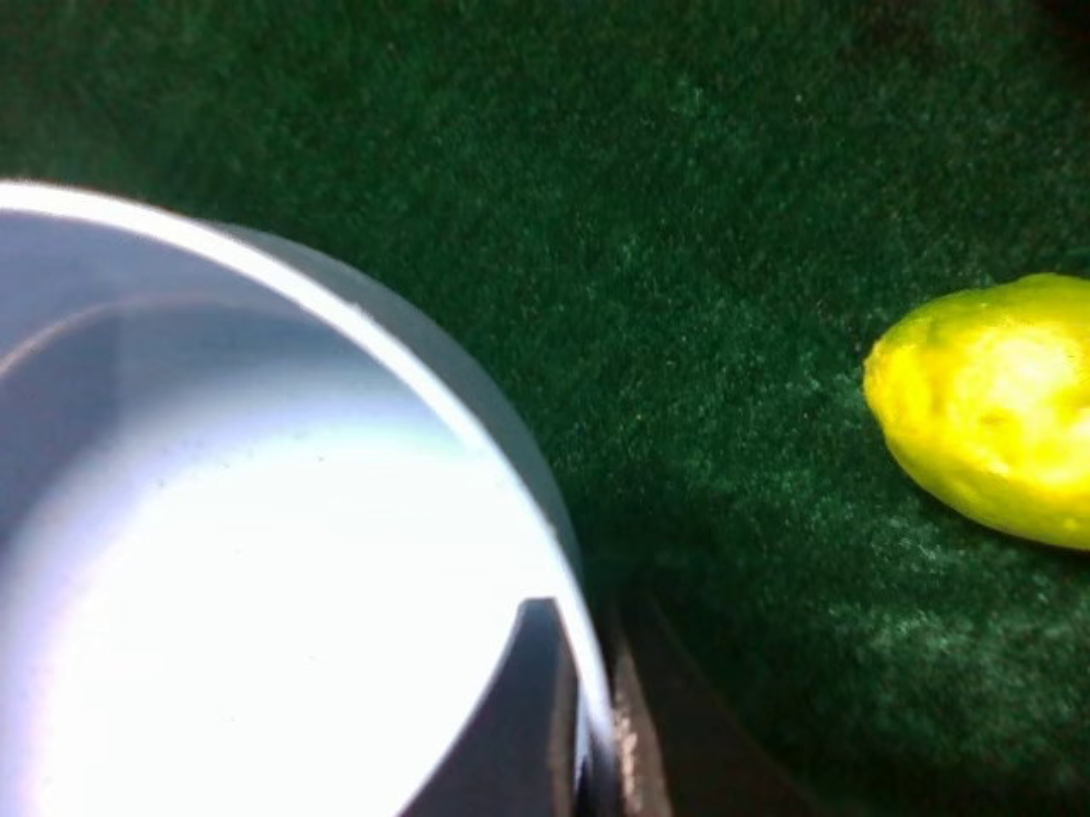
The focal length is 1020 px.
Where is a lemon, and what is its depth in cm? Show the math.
Pixel: (978, 378)
Opposite edges: (976, 290), (976, 521)
Apparent size = 521 - 290 = 231 px
Physical size ≈ 5.6 cm
Depth = focal length * physical size / apparent size = 1020 * 5.6 / 231 = 24.7 cm
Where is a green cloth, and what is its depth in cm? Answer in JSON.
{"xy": [668, 211], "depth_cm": 28.5}
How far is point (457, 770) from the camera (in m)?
0.082
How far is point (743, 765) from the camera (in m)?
0.082
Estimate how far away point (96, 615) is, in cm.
15.5
